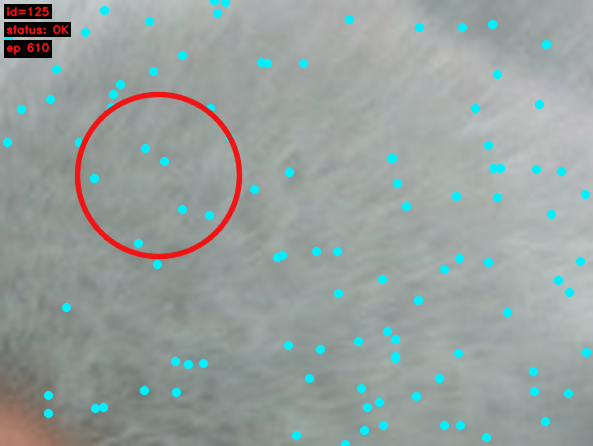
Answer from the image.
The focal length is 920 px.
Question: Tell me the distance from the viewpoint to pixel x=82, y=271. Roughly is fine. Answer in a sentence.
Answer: The camera depth at pixel x=82, y=271 is 91 mm.

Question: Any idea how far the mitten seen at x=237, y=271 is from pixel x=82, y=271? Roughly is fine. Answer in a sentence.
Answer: Measured point to point, the mitten seen at x=237, y=271 and pixel x=82, y=271 are 16 mm apart.

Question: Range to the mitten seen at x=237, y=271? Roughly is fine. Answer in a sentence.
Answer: The mitten seen at x=237, y=271 is at a depth of 92 mm.

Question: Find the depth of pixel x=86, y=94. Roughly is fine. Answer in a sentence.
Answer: The range from the camera to pixel x=86, y=94 is 97 mm.

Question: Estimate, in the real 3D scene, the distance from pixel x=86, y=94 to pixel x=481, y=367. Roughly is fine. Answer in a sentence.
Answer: Measured in 3D, the distance from pixel x=86, y=94 to pixel x=481, y=367 is 50 mm.

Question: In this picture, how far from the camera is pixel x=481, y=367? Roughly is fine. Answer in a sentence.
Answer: The image puts pixel x=481, y=367 at a depth of 92 mm.

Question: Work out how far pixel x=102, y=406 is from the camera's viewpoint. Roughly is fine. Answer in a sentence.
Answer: Pixel x=102, y=406 has a depth from the camera of 88 mm.

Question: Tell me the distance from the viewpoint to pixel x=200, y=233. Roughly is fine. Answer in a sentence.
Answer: Pixel x=200, y=233 has a depth from the camera of 93 mm.

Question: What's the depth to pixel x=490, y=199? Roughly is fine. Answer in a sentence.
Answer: The camera sees pixel x=490, y=199 at a depth of 98 mm.

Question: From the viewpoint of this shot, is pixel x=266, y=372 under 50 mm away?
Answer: no

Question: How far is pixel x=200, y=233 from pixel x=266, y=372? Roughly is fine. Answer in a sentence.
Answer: A string stretched from pixel x=200, y=233 to pixel x=266, y=372 would measure 16 mm.

